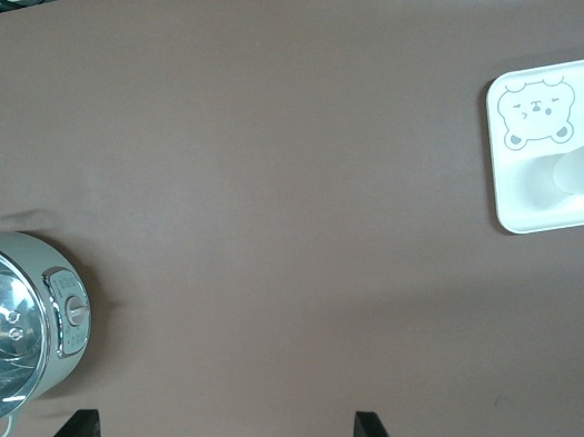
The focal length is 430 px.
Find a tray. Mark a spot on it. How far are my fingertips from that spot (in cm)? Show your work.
Where the fingertips would meet: pixel (226, 434), depth ≈ 16.4 cm
Tray: pixel (545, 212), depth ≈ 60.7 cm
Forward = object depth − fingertip depth = 60.7 − 16.4 = 44.3 cm
Right of the fingertips ≈ 42.5 cm
Down from the fingertips ≈ -14.6 cm
Total distance = √(forward² + right² + down²) = √(44.3² + 42.5² + (-14.6)²) = 63.1 cm
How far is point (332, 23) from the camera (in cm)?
60.1
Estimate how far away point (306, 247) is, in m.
0.63
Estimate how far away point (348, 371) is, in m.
0.65
